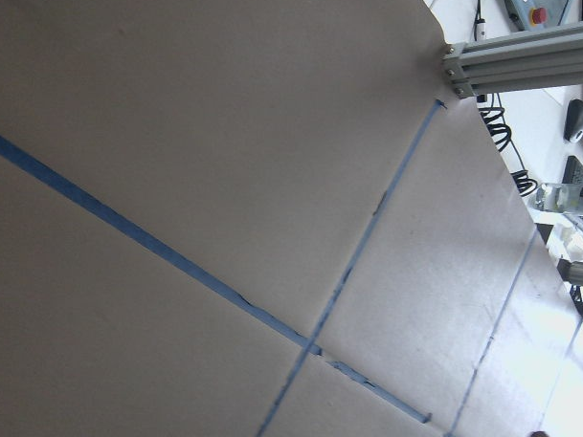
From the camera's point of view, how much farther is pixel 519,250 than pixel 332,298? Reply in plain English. Depth-wise, pixel 519,250 exceeds pixel 332,298 by 29.6 cm.
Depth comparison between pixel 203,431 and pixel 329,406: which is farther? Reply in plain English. Of pixel 203,431 and pixel 329,406, the more remote from the camera is pixel 329,406.
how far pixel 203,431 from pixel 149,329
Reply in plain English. The 3D distance between pixel 203,431 and pixel 149,329 comes to 11.6 cm.
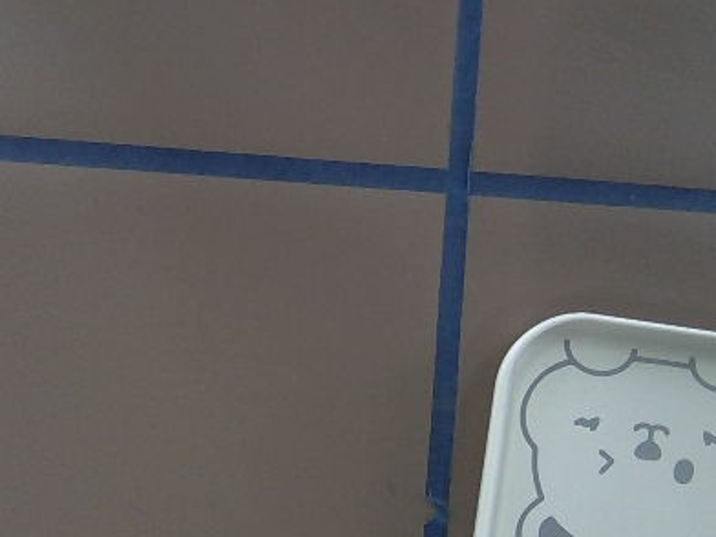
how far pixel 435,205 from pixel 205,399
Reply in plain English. The 3D distance between pixel 435,205 and pixel 205,399 comes to 12.3 cm.
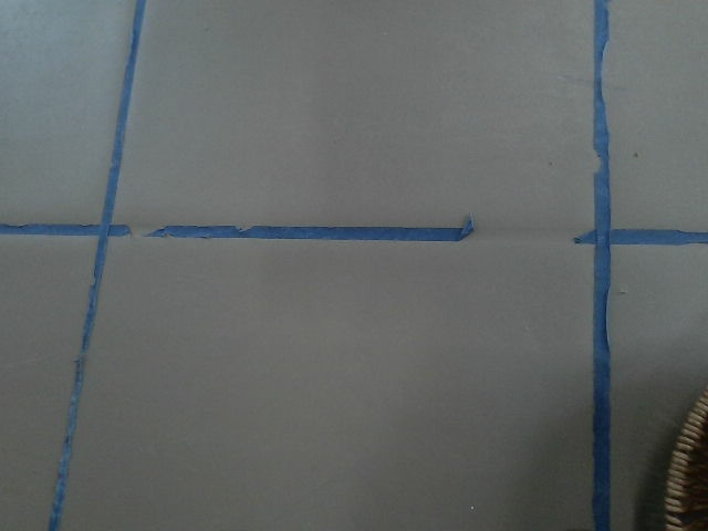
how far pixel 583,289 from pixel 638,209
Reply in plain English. The 3D distance between pixel 583,289 and pixel 638,209 comes to 6.5 cm.
